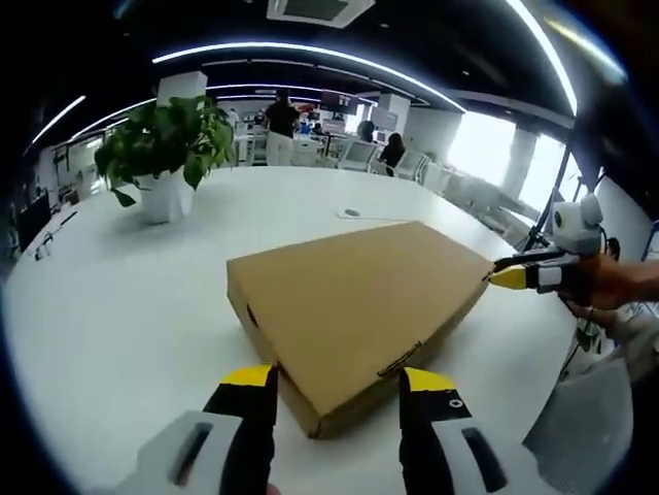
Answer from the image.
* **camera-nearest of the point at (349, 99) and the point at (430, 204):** point at (430, 204)
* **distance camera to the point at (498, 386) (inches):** 8.0
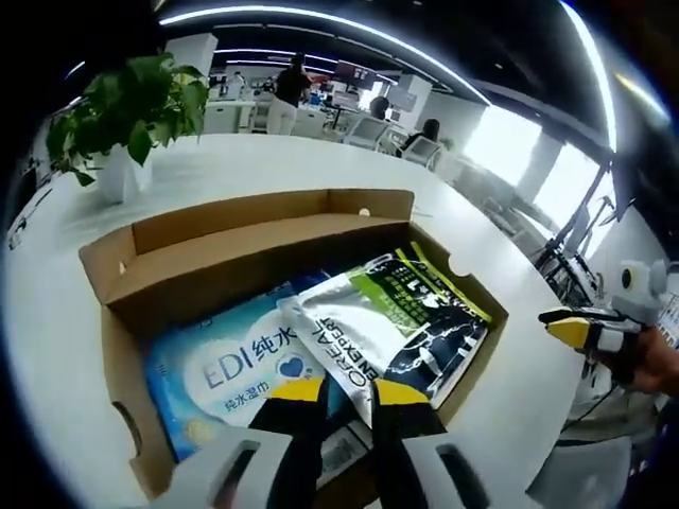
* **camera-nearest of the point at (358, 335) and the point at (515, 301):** point at (358, 335)
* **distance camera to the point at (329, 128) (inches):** 103.6
